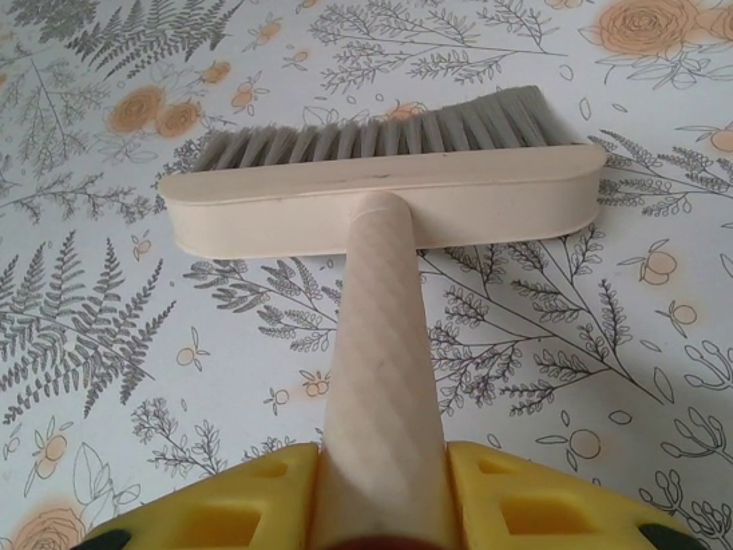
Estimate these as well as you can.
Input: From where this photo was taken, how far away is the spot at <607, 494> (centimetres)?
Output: 7.3 centimetres
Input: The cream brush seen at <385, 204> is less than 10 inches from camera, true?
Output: yes
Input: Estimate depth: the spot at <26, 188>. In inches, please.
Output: 12.9 inches
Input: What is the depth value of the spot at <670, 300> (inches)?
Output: 6.8 inches
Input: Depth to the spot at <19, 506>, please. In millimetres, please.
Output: 215 millimetres
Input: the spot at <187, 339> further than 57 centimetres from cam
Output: no
